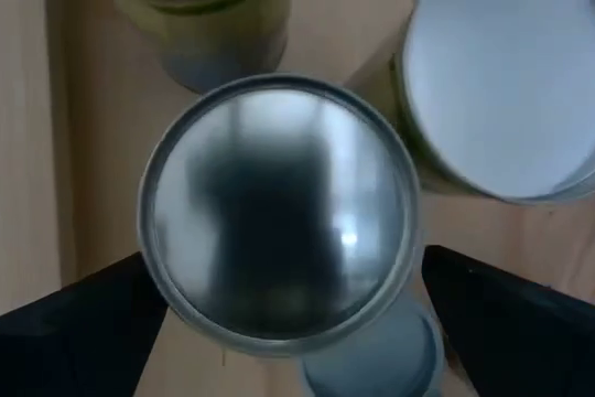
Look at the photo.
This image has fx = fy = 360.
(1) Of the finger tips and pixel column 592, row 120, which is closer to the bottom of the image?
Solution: the finger tips
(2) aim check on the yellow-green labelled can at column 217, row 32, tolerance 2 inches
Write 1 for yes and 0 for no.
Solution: 0
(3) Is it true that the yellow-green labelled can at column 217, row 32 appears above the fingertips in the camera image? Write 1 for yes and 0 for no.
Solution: 1
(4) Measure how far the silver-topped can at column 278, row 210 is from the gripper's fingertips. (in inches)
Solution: 1.5 inches
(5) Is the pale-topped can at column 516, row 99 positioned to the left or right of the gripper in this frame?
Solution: right
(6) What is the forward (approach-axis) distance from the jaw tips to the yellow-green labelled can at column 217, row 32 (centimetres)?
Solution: 1.9 centimetres
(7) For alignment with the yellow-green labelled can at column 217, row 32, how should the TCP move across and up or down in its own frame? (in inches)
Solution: 1.1 inches to the left / 2.6 inches up
